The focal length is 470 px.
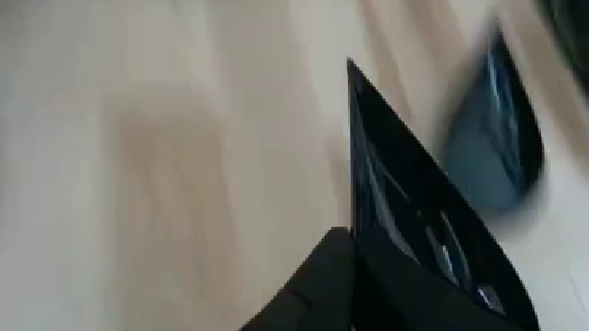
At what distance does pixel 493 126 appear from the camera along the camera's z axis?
8.05 inches

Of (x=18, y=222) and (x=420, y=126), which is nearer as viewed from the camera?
(x=18, y=222)

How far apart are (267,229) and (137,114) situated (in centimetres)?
7.3

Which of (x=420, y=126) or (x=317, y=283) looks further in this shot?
(x=420, y=126)

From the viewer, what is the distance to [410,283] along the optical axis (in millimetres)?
76

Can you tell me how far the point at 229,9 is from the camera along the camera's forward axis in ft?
0.757

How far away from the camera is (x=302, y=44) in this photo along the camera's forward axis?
0.745 ft

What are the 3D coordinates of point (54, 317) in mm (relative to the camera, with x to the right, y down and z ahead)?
(-81, 51, 161)

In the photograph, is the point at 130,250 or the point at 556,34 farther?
the point at 556,34

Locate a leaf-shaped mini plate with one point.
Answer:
(424, 225)

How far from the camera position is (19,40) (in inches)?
8.16

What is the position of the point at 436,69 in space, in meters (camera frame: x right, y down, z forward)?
(0.071, -0.048, 0.232)

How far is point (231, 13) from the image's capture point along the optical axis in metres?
0.229

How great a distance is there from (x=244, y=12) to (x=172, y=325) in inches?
5.79

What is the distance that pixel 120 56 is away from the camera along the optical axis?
0.692 feet

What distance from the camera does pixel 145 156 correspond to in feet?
0.628

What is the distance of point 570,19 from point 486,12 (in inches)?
1.70

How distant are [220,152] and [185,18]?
0.073 metres
